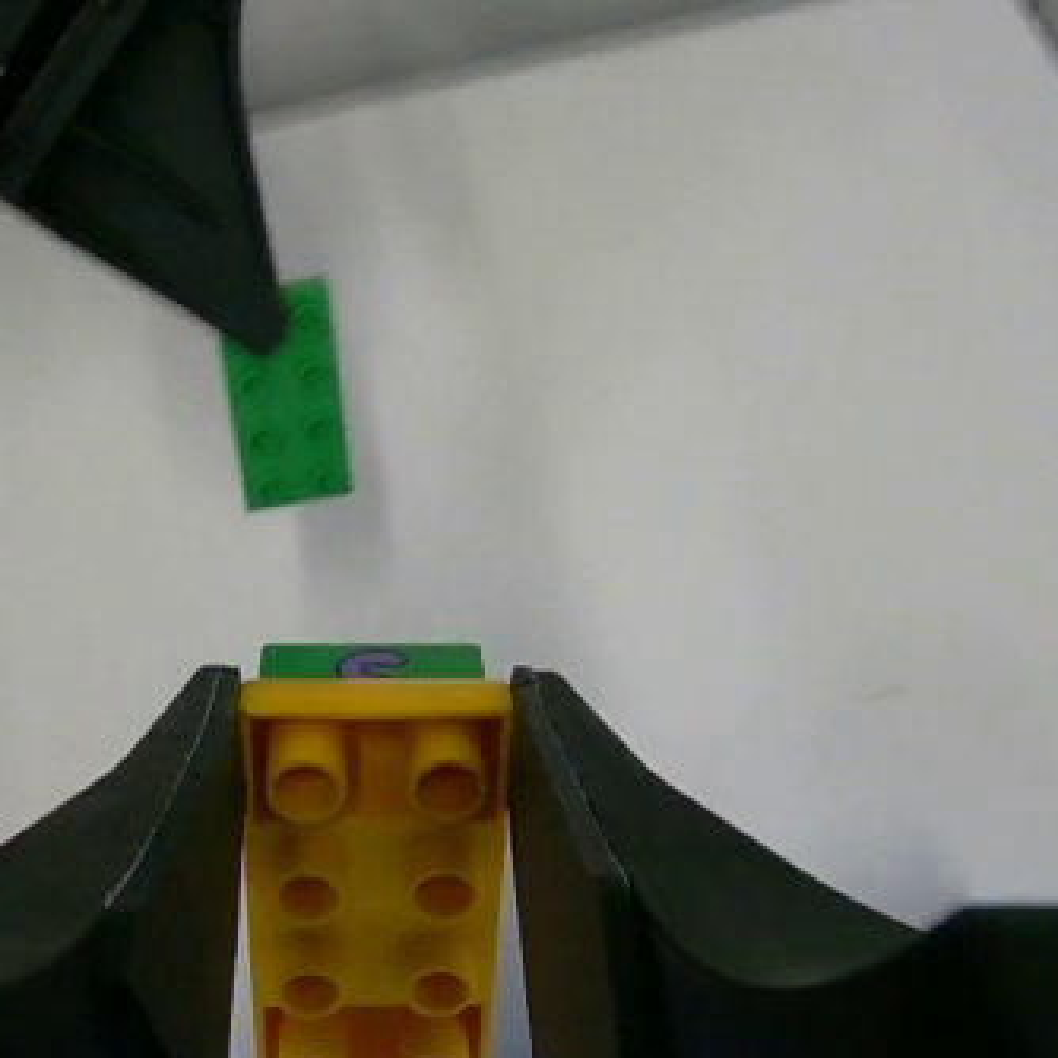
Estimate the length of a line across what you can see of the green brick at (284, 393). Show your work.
Real span ≈ 3.0 cm
Endpoints: (229, 401), (339, 387)
Span in the image = √((339 - 229)² + (401 - 387)²) = 111 px
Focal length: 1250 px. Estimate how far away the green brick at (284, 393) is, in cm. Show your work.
Depth = focal length × real span / span in the image = 1250 × 3.0 / 111 = 33.8 cm
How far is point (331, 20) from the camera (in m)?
0.666
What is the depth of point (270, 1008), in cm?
15.5
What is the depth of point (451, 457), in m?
0.499
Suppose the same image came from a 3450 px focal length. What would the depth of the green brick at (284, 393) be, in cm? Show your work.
Depth = focal length × real span / span in the image = 3450 × 3.0 / 111 = 93.2 cm
